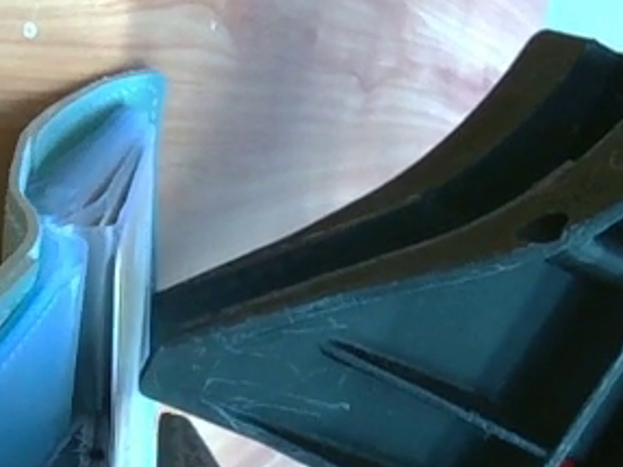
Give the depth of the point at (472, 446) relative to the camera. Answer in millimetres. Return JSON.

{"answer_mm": 201}

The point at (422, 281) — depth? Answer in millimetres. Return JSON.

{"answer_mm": 181}

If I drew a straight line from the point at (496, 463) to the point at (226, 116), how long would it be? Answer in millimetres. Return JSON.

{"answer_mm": 103}

